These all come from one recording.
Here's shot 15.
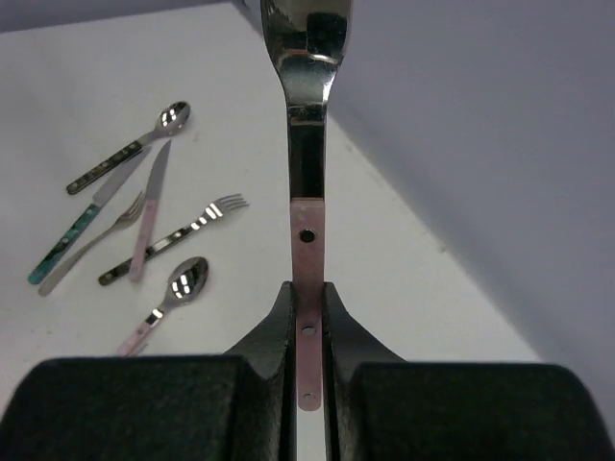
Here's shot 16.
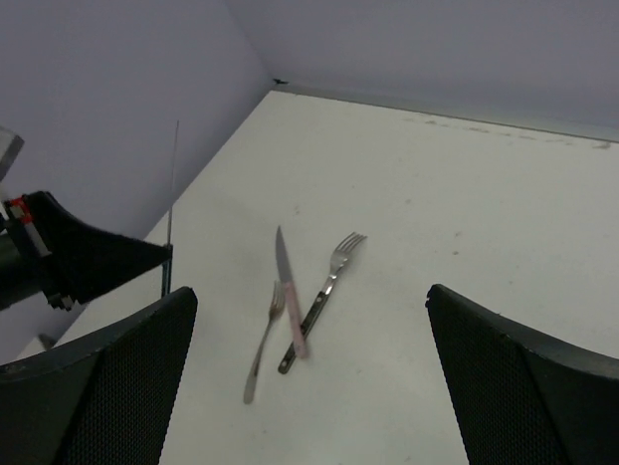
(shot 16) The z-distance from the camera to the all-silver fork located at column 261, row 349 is 0.521 m.
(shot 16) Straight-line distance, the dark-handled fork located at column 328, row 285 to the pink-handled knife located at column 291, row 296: 0.056 m.
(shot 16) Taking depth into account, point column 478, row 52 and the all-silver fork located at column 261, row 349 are 0.492 m apart.
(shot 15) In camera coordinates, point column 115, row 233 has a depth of 0.469 m.
